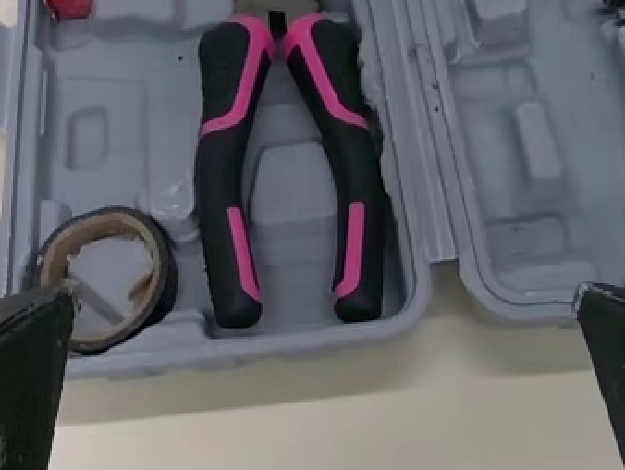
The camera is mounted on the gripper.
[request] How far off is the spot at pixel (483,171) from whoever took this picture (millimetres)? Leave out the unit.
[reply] 212
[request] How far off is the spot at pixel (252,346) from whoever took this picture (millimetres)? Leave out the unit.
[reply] 187
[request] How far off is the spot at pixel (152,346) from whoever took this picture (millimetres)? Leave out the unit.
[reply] 194
